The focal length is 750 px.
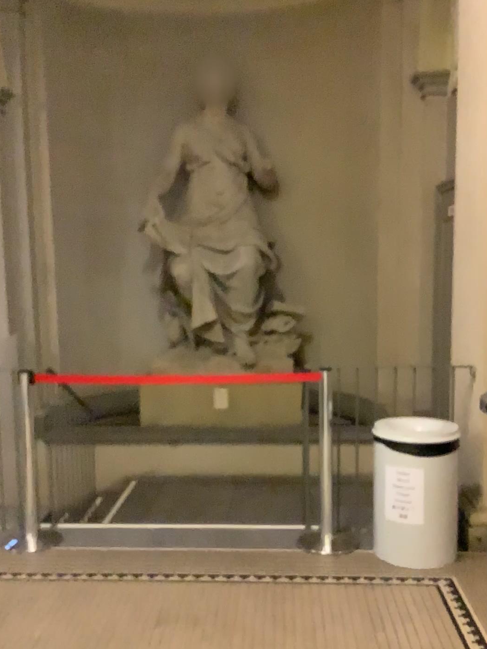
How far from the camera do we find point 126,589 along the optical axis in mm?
3623

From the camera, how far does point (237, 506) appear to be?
15.5 feet

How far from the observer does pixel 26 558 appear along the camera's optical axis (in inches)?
157

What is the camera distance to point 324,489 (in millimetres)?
4105

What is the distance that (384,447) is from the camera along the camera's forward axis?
395cm

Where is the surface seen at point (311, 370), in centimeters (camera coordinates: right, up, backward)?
(39, -27, -429)

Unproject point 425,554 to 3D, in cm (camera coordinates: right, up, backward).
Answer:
(94, -120, -383)

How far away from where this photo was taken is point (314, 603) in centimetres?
345

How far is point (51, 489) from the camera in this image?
4.85 m

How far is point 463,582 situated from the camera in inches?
144

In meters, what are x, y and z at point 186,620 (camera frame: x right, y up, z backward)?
(-0.26, -1.32, -3.28)

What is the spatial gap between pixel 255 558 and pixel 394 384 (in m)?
1.30

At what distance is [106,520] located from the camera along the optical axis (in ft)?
14.9
